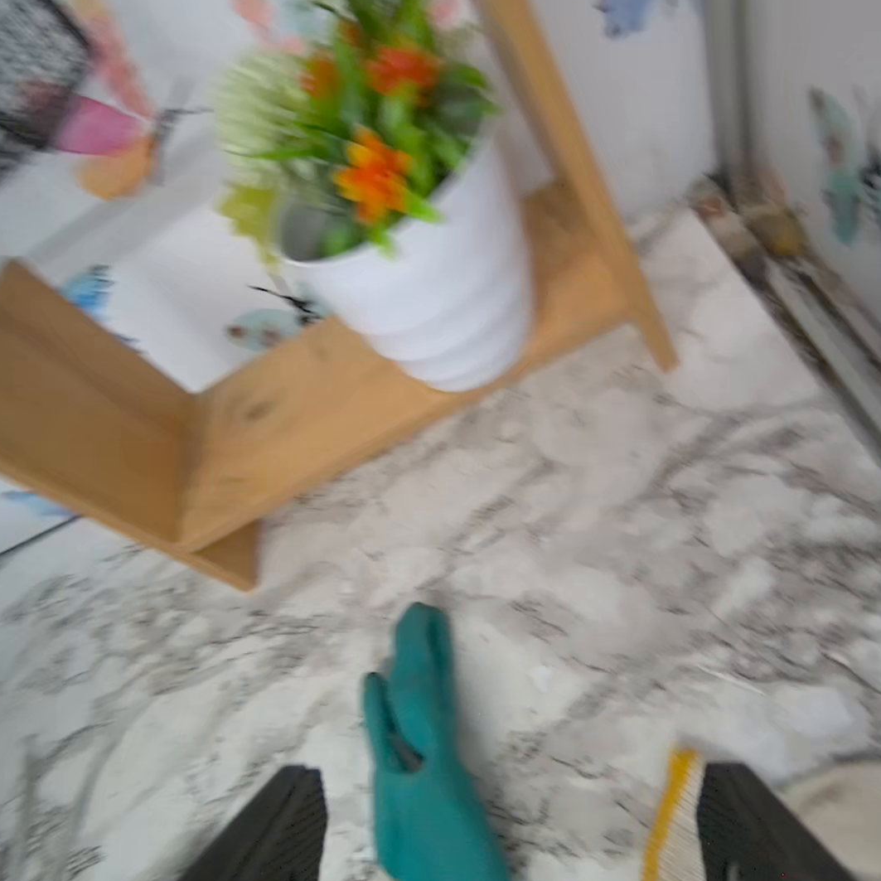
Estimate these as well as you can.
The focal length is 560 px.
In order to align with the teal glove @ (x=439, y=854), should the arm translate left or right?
Left, judging by the image.
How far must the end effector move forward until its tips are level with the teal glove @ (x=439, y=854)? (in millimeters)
Roughly 107 millimeters.
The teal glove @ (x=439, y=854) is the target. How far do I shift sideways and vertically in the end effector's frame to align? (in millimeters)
Move 29 millimeters to the left and 188 millimeters down.
